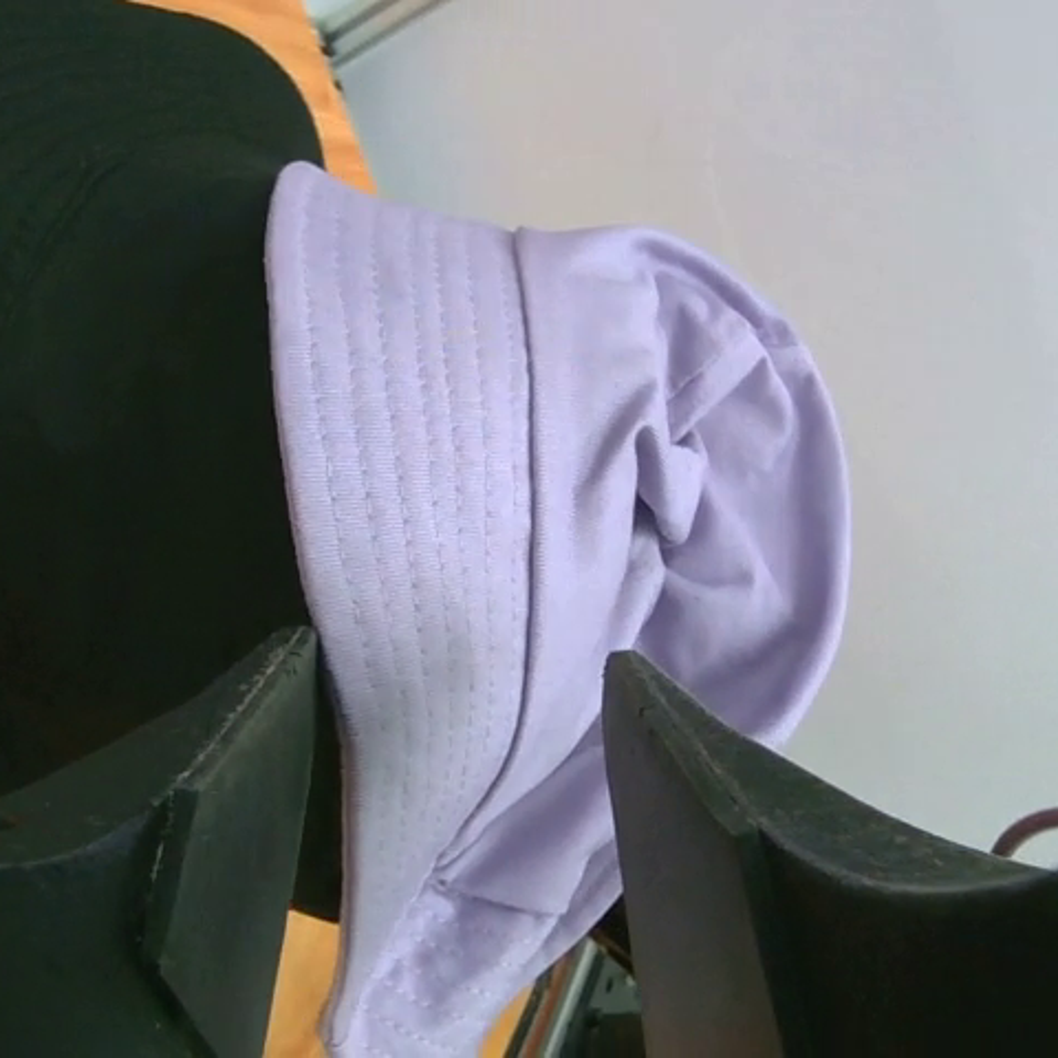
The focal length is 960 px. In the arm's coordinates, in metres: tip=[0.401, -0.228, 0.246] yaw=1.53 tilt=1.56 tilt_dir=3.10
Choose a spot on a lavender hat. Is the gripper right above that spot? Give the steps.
Lavender hat: pixel (560, 450)
Where the gripper would land: (359, 690)
Gap right in the image ≈ 0.016 m
Gap up in the image ≈ 0.052 m
Image right, in the arm's axes = (cos(yaw), sin(yaw)) = (cos(1.53), sin(1.53)) = (0.041, 0.999)
Image up, in the arm's axes = (-sin(yaw), cos(yaw)) = (-0.999, 0.041)
Move = gap right * image right + gap up * image up = 0.016 * (0.041, 0.999) + 0.052 * (-0.999, 0.041) = (-0.051, 0.018) m
Goal = tip + move = (0.401, -0.228) + (-0.051, 0.018) = (0.350, -0.210) m
Length of the move = sqrt((-0.051)^2 + 0.018^2) = 0.054 m
Lined up (within 0.02 m)? 0.054 >= 0.02, so no
